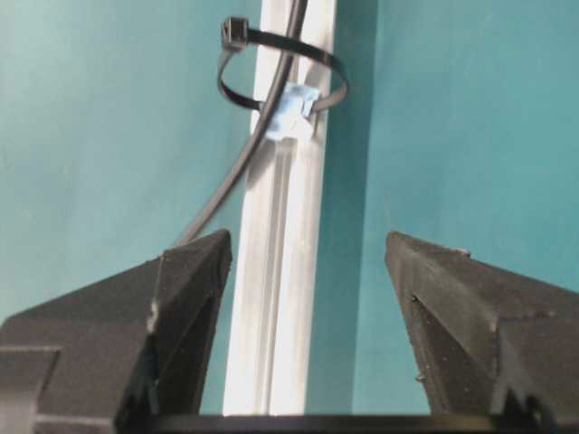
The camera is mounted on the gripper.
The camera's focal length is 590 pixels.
- What is the distance between the camera and the bar seen at (x=280, y=317)? Tell me briefly.
- Looks like 225mm.
- Say whether the surface at (x=337, y=93) sits closer to the lens than the surface at (x=348, y=300) does.
- yes
- Range to the surface at (x=381, y=392)? Tell me briefly.
- Roughly 238mm from the viewpoint.
- Which is nearer to us in this shot, the surface at (x=461, y=198) or the surface at (x=113, y=400)? Answer in a sentence.
- The surface at (x=113, y=400) is closer.
- Range to the surface at (x=497, y=87)? Tell me briefly.
- Approximately 258mm.
- Quick one: depth of the surface at (x=308, y=33)? Tell me briefly.
- Maybe 242mm.
- I need the actual distance from the surface at (x=337, y=93) to the bar seen at (x=280, y=317), not the on-screen one. Tell me briefly.
- Somewhere around 86mm.
